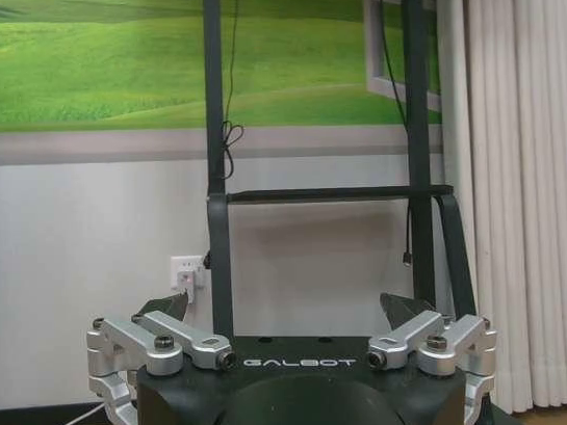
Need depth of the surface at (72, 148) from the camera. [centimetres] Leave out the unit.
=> 102.3
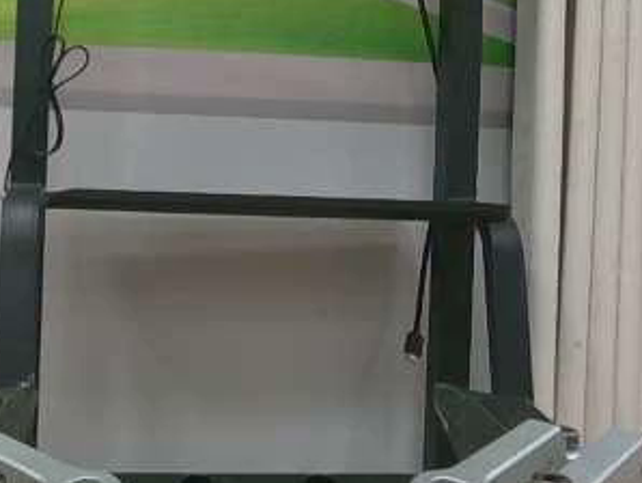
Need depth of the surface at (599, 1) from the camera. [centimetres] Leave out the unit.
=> 106.3
